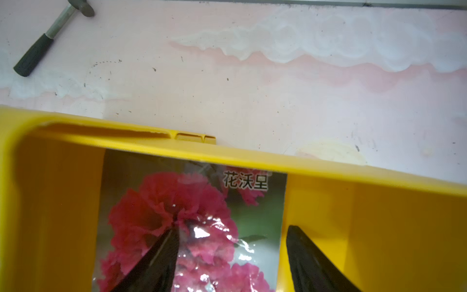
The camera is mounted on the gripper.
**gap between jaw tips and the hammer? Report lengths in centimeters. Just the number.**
42.0

